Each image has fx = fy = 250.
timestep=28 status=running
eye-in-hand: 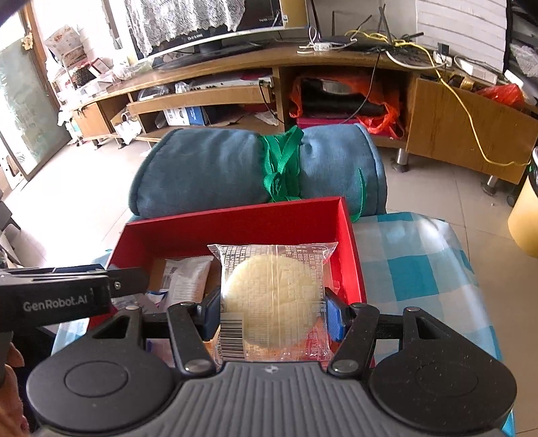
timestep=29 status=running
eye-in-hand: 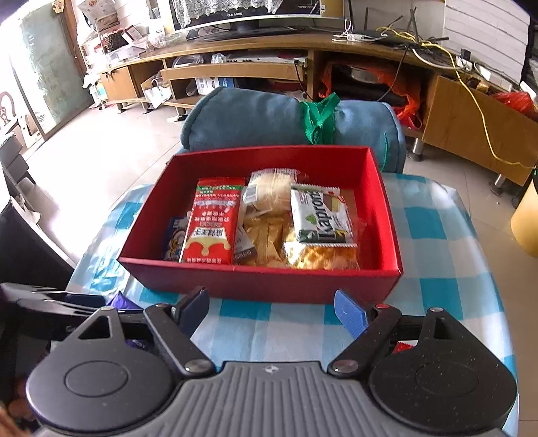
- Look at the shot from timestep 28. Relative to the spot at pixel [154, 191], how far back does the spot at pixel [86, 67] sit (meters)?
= 0.724
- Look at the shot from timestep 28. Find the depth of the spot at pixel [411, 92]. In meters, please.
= 0.561
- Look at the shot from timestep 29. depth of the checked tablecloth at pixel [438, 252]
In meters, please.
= 0.269
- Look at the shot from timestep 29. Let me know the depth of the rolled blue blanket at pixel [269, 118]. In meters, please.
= 0.366
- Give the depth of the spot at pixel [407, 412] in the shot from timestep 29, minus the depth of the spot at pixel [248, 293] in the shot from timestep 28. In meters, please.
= -0.089
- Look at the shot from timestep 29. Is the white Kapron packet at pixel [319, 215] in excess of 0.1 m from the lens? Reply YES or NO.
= YES
